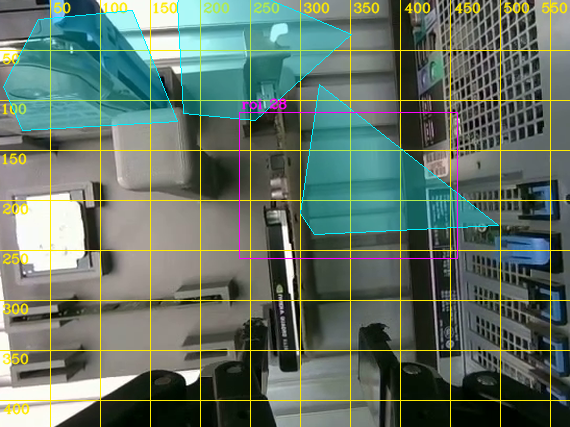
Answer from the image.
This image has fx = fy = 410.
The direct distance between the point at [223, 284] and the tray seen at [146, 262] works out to 6cm.
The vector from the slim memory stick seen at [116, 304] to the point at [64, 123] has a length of 12cm.
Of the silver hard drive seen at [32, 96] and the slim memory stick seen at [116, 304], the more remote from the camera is the slim memory stick.
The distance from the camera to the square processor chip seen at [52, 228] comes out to 27cm.
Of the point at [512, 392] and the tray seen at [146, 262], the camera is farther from the tray seen at [146, 262].
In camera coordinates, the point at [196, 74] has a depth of 29cm.
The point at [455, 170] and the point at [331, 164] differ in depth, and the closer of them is the point at [455, 170].
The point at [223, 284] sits 27cm from the camera.
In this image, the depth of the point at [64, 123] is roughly 24cm.
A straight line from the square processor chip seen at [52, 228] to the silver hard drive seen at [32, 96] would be 12cm long.
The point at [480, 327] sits 26cm from the camera.
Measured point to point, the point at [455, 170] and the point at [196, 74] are 19cm apart.
